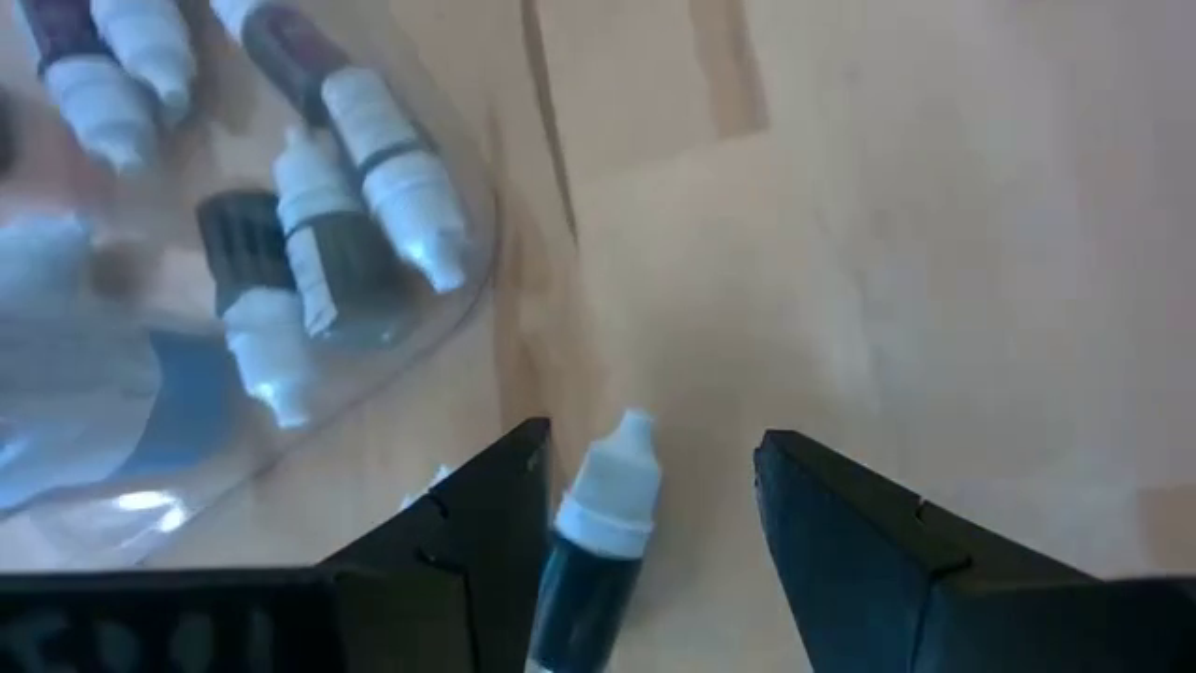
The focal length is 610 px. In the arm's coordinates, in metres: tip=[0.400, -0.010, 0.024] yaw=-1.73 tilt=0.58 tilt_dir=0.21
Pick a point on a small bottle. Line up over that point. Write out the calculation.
Small bottle: pixel (98, 96)
Where the gripper would land: (672, 451)
Offset right in the image ≈ -0.132 m
Offset up in the image ≈ 0.083 m
Image right, in the arm's axes = (cos(yaw), sin(yaw)) = (cos(-1.73), sin(-1.73)) = (-0.159, -0.987)
Image up, in the arm's axes = (-sin(yaw), cos(yaw)) = (0.987, -0.159)
Move = offset right × image right + offset up × image up = -0.132 × (-0.159, -0.987) + 0.083 × (0.987, -0.159) = (0.103, 0.117) m
Goal = tip + move = (0.400, -0.010) + (0.103, 0.117) = (0.503, 0.107) m
Distance to move = √(0.103² + 0.117²) = 0.156 m
Lined up to begin with (within 0.02 m)? 0.156 ≥ 0.02, so no
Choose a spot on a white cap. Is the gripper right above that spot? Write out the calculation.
White cap: pixel (604, 515)
Where the gripper would land: (672, 451)
Offset right in the image ≈ -0.011 m
Offset up in the image ≈ -0.013 m
Image right, in the arm's axes = (cos(yaw), sin(yaw)) = (cos(-1.73), sin(-1.73)) = (-0.159, -0.987)
Image up, in the arm's axes = (-sin(yaw), cos(yaw)) = (0.987, -0.159)
Move = offset right × image right + offset up × image up = -0.011 × (-0.159, -0.987) + (-0.013) × (0.987, -0.159) = (-0.011, 0.013) m
Goal = tip + move = (0.400, -0.010) + (-0.011, 0.013) = (0.389, 0.003) m
Distance to move = √((-0.011)² + 0.013²) = 0.017 m
Lined up (within 0.02 m)? 0.017 < 0.02, so yes
